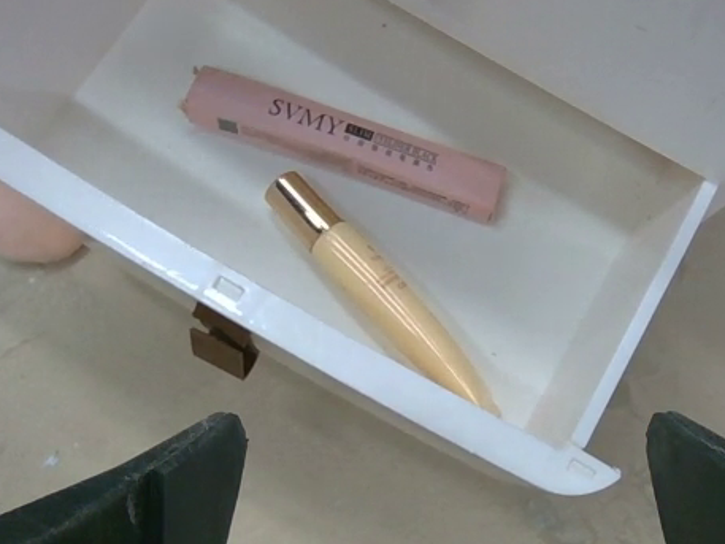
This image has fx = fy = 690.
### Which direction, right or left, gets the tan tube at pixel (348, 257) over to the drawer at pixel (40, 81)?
Left.

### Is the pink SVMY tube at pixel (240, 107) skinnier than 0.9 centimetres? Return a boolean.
False

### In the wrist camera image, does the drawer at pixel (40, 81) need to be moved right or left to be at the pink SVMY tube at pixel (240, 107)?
Right.

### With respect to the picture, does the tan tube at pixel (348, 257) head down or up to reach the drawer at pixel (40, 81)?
Up.

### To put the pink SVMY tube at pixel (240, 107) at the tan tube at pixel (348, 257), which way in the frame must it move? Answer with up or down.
Down.

